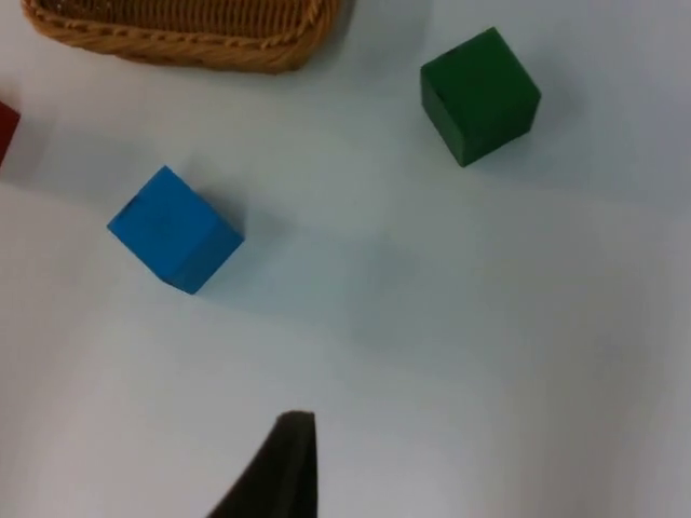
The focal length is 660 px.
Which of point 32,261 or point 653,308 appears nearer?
point 653,308

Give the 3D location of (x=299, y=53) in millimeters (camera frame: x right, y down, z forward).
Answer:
(-25, -125, 369)

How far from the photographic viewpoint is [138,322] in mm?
417

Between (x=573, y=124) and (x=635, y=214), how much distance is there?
66mm

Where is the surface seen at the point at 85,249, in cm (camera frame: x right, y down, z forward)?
(-16.8, -1.8, 43.1)

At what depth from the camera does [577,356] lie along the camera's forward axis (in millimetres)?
377

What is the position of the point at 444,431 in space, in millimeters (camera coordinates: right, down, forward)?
(57, 88, 378)

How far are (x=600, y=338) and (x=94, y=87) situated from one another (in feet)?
1.200

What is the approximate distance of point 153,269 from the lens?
371mm

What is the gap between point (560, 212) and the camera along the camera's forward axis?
396 mm

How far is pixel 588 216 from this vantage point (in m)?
0.394

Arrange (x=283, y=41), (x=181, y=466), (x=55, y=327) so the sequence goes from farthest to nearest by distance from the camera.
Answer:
1. (x=55, y=327)
2. (x=181, y=466)
3. (x=283, y=41)

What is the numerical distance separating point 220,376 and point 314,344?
6.1cm

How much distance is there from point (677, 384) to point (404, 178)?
7.71 inches

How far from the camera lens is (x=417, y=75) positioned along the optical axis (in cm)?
42.7

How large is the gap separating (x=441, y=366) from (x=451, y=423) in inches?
1.30

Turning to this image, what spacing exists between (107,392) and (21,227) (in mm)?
128

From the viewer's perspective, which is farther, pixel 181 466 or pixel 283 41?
pixel 181 466

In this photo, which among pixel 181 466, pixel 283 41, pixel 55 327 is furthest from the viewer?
pixel 55 327

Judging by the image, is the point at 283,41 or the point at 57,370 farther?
the point at 57,370

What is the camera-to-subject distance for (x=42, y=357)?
1.379 feet

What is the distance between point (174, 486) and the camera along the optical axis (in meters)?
0.393

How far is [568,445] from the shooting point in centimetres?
36.8
